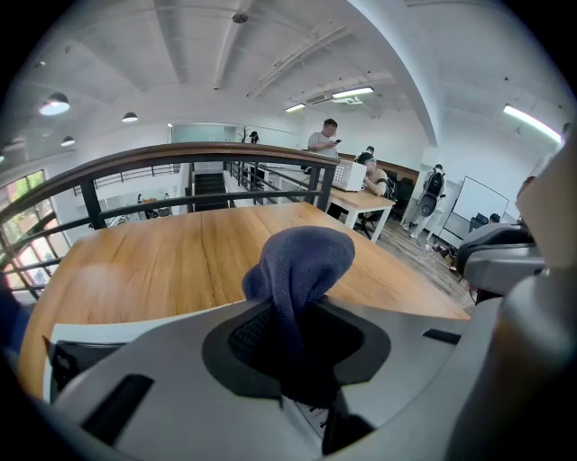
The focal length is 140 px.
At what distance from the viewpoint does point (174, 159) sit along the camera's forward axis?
15.16 inches

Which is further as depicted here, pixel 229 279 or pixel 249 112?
pixel 249 112

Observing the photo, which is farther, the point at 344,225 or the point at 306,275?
the point at 344,225

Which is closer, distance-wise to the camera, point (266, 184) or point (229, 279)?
point (229, 279)

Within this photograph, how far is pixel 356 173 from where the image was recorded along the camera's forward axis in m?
1.093

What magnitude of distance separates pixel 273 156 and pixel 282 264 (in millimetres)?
610

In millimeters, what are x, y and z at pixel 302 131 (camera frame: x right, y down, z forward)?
(611, -4668, 5613)

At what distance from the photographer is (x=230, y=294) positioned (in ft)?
0.684

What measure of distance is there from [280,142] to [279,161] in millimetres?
6215

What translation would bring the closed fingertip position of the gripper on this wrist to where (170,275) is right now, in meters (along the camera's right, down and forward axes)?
(-0.237, 0.035, 0.097)

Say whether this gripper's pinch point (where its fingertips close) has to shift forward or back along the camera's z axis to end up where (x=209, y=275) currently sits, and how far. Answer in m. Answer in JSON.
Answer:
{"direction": "forward", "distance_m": 0.121}

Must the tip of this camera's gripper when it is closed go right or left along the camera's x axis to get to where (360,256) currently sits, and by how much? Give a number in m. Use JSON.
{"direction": "right", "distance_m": 0.188}

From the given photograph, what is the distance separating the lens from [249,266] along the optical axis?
0.269 meters

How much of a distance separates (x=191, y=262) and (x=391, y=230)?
3338mm

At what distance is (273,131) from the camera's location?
16.900 ft

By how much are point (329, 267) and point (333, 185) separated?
128.3cm

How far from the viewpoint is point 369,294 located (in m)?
0.242

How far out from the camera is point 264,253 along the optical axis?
107mm

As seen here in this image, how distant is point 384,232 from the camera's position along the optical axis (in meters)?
2.382

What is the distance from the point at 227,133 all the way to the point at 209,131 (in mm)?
813

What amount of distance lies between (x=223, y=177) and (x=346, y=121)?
519.0 cm

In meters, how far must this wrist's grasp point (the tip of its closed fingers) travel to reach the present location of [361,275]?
0.246

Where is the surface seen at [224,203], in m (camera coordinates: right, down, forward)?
(-2.190, -0.905, 4.342)

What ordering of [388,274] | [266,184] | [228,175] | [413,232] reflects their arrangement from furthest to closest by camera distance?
[228,175] → [413,232] → [266,184] → [388,274]

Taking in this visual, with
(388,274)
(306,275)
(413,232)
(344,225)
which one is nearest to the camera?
(306,275)

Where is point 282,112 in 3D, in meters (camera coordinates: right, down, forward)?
(-0.298, -5.161, 4.833)

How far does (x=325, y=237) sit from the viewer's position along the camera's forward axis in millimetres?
106
